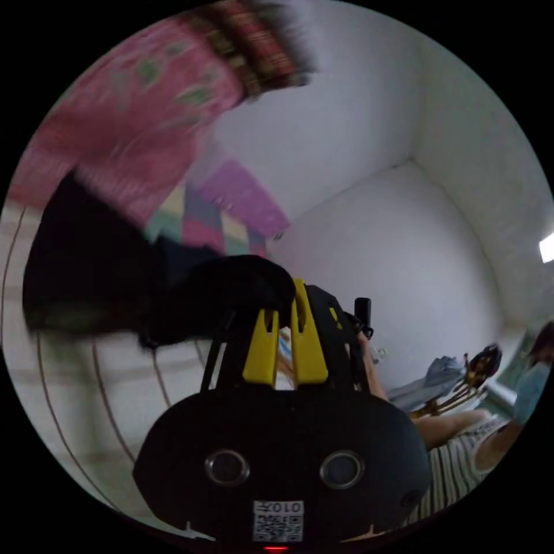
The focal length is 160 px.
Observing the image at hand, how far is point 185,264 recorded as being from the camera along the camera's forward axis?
531 mm

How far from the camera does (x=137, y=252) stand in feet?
1.112

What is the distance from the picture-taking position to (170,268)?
45.8 centimetres
